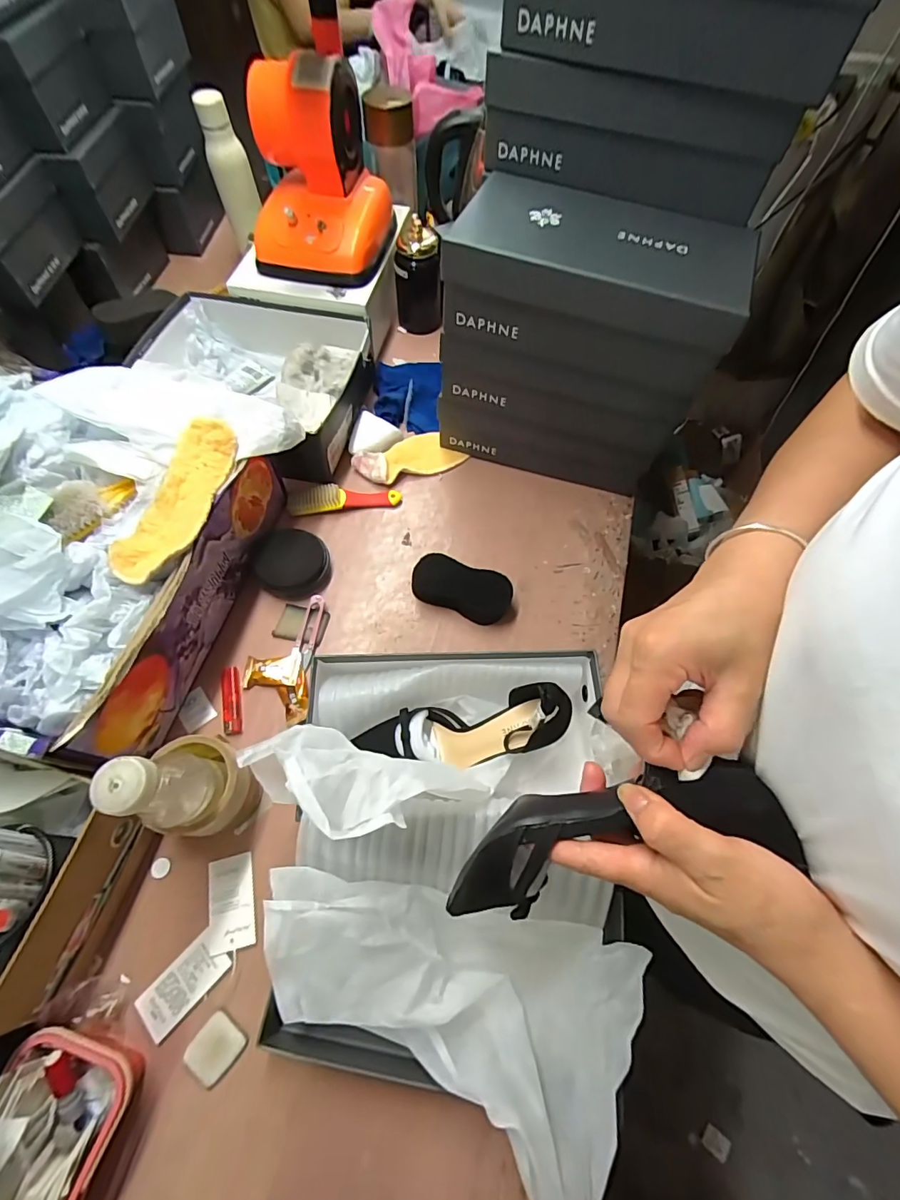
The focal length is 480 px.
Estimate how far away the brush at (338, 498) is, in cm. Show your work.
Edge pixels: (287, 500), (402, 500)
Physical size across the line of sight ≈ 16.4 cm
Apparent size = 402 − 287 = 115 px
Depth = focal length × physical size ÷ apparent size = 480 × 16.4 ÷ 115 = 68.5 cm
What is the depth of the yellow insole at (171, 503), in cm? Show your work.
Edge pixels: (226, 422), (126, 584)
Physical size across the line of sight ≈ 19.9 cm
Apparent size = √((226 − 126)² + (584 − 422)²) = 190 px
Depth = focal length × physical size ÷ apparent size = 480 × 19.9 ÷ 190 = 50.3 cm
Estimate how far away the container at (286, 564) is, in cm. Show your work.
Edge pixels: (252, 564), (331, 564)
Physical size across the line of sight ≈ 10.2 cm
Apparent size = 331 − 252 = 79 px
Depth = focal length × physical size ÷ apparent size = 480 × 10.2 ÷ 79 = 62.0 cm
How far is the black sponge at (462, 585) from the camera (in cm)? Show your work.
Edge pixels: (412, 573), (513, 606)
Physical size across the line of sight ≈ 13.8 cm
Apparent size = √((513 − 412)² + (606 − 573)²) = 106 px
Depth = focal length × physical size ÷ apparent size = 480 × 13.8 ÷ 106 = 62.5 cm
